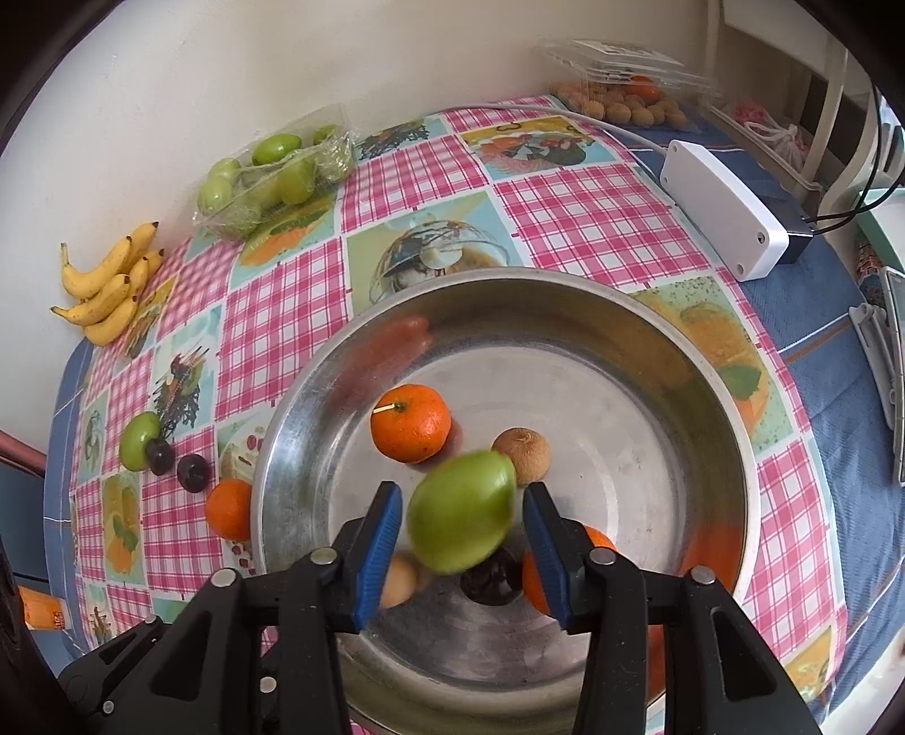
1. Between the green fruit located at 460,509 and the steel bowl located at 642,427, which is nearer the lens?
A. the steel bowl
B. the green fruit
B. the green fruit
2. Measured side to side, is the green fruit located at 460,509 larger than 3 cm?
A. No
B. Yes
B. Yes
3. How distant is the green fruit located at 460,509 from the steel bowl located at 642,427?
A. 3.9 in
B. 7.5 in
A. 3.9 in
